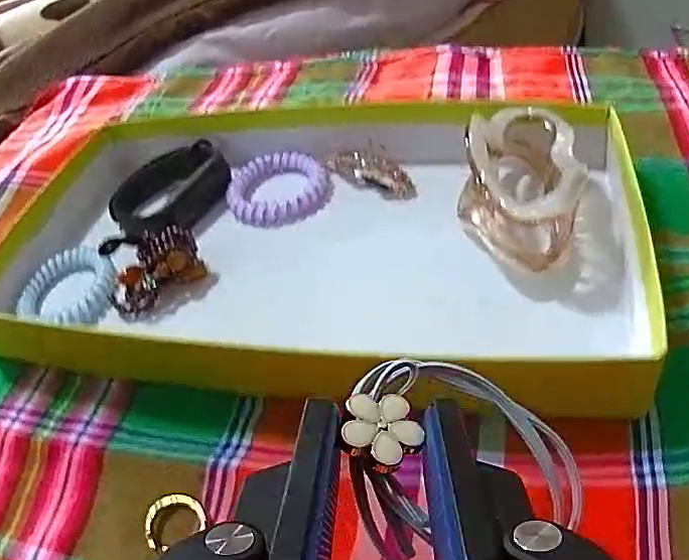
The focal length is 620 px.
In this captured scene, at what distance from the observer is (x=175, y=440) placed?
210 mm

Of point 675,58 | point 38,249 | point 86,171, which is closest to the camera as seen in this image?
point 38,249

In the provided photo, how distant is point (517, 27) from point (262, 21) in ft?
1.311

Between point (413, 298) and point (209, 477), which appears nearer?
point (209, 477)

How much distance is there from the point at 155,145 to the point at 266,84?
98 millimetres

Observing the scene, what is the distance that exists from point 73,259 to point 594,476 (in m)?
0.248

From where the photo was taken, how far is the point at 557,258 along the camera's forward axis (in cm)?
22.6

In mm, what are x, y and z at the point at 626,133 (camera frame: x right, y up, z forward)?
(148, 77, 298)

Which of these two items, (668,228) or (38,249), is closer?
(668,228)

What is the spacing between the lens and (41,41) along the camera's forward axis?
53.8cm

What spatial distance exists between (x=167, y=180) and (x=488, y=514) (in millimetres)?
282

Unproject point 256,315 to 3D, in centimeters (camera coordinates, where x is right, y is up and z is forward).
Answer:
(-3.5, -1.4, 24.6)

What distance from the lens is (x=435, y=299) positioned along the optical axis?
0.775ft

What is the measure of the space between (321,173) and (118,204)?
106mm

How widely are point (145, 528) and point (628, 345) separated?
6.94 inches

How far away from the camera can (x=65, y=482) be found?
0.664 feet

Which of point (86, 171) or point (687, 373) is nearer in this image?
point (687, 373)

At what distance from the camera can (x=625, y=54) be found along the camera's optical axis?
35.7cm

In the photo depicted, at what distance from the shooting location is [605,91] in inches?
12.85

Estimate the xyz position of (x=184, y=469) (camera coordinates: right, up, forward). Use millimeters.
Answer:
(-54, -64, 199)

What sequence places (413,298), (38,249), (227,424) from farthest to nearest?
(38,249)
(413,298)
(227,424)

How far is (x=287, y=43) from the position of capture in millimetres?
592

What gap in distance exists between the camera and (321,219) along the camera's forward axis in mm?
281
